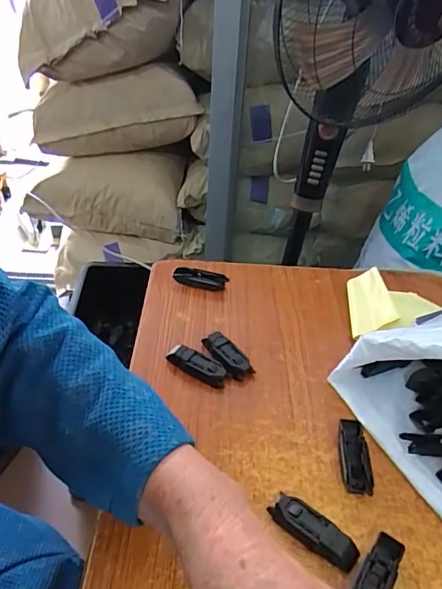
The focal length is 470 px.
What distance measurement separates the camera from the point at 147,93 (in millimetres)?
1137

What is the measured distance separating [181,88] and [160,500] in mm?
1129

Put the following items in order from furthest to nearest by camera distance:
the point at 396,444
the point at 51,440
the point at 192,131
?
1. the point at 192,131
2. the point at 396,444
3. the point at 51,440

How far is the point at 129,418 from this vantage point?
0.274m

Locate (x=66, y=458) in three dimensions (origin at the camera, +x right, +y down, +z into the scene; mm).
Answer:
(-96, 102, 287)

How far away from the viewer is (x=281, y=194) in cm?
124.2

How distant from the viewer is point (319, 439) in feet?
1.338

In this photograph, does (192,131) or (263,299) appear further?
(192,131)

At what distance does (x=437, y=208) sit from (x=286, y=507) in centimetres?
64.8

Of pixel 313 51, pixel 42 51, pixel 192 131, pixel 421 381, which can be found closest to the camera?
pixel 421 381

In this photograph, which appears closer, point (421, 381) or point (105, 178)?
point (421, 381)

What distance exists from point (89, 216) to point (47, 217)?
137mm

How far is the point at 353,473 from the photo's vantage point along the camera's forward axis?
0.378 meters

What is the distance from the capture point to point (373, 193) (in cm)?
126.3

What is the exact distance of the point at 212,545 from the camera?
0.221 meters

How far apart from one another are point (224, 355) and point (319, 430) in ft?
0.377

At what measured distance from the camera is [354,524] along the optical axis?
35.2 centimetres

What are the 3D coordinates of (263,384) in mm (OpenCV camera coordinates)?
(42, 88, 458)

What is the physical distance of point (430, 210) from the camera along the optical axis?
828mm

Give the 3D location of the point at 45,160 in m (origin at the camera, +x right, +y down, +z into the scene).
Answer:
(-0.844, -0.644, 2.242)

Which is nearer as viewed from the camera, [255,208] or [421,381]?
[421,381]

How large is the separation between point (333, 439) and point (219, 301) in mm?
215

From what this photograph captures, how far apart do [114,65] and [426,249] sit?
0.832 metres
